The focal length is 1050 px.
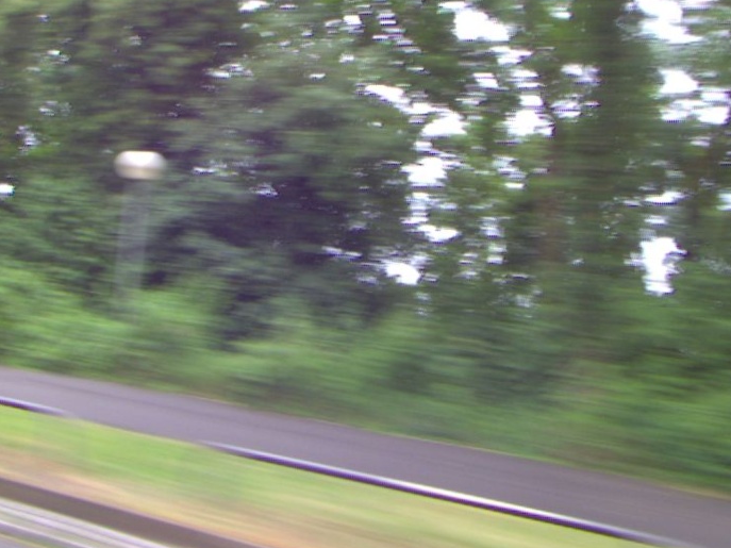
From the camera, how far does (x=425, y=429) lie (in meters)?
12.0

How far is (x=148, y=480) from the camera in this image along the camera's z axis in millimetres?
7363

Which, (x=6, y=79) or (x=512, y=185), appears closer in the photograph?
(x=6, y=79)

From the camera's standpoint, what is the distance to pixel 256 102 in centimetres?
2167

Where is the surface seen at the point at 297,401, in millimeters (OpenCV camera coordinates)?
(-855, 1513, 12814)

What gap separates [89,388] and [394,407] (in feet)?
12.6

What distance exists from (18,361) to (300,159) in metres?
7.82

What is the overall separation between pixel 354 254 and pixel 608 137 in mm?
9081

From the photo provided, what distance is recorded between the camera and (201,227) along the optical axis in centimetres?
2057

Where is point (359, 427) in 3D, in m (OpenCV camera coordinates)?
(-0.09, 1.70, 12.12)

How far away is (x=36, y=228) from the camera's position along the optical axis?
21.0 metres

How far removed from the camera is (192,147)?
21.0m

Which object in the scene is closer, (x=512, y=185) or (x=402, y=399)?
(x=402, y=399)

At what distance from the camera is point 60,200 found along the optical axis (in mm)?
21200

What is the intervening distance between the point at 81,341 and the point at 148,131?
851cm

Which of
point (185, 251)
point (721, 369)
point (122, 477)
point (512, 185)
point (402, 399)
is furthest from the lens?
point (512, 185)

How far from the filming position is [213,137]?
22010 millimetres

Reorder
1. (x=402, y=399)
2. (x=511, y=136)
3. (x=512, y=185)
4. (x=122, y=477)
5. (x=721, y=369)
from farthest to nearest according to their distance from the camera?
(x=512, y=185) → (x=511, y=136) → (x=721, y=369) → (x=402, y=399) → (x=122, y=477)

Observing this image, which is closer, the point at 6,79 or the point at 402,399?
the point at 402,399

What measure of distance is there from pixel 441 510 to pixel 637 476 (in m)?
4.00

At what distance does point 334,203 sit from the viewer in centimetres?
2109

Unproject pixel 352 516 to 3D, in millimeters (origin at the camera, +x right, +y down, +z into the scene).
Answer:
(-94, 1548, 6932)

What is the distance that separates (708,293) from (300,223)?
351 inches
